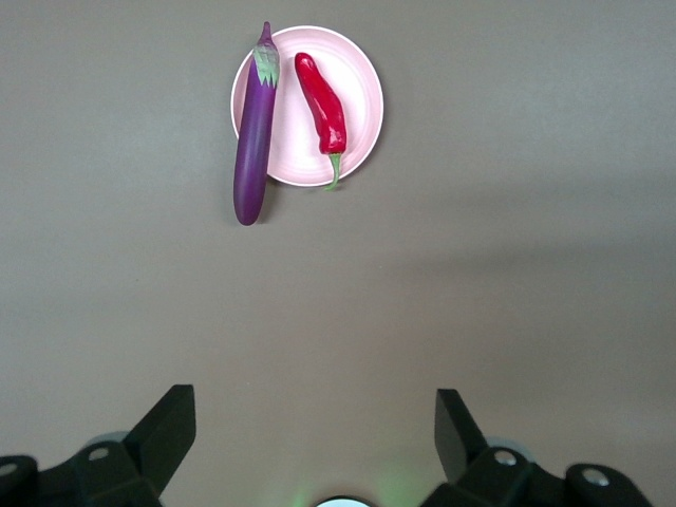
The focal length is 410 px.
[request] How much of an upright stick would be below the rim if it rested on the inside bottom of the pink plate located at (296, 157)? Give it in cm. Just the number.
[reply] 2.2
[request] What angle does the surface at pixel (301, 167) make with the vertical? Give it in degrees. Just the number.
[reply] 68
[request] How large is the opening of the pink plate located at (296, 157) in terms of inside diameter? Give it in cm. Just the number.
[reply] 18.5
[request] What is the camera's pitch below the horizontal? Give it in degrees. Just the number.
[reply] 77
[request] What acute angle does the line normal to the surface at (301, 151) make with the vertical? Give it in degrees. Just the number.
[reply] 2
